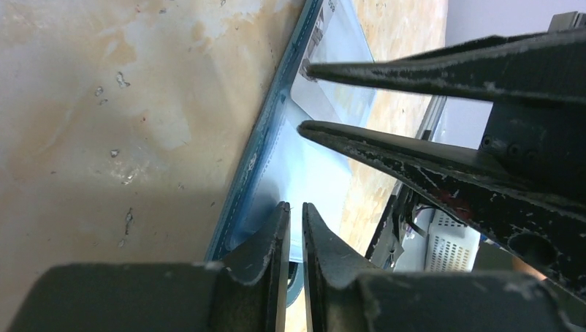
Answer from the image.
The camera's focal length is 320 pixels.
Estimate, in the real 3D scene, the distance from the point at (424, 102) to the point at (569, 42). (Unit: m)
roughly 0.446 m
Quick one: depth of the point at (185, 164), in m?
roughly 0.105 m
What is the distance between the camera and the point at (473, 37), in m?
roughly 0.593 m
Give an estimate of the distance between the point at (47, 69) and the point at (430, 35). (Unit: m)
roughly 0.466 m
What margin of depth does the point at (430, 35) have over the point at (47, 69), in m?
roughly 0.365 m
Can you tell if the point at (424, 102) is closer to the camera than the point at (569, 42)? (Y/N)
N
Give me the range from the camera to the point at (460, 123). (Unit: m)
roughly 0.716 m
